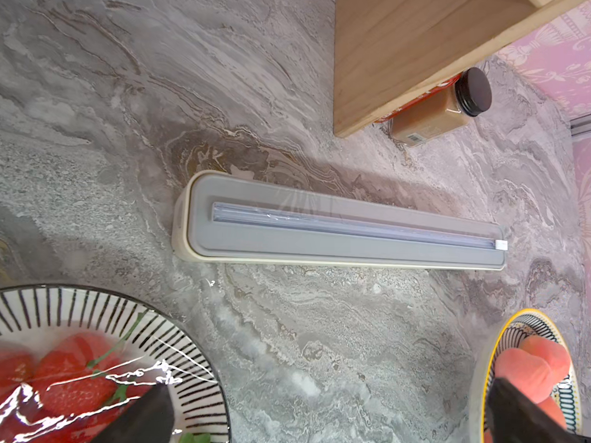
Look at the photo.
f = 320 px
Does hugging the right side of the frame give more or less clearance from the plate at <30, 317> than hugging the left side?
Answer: more
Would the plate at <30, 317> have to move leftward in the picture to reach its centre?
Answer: no
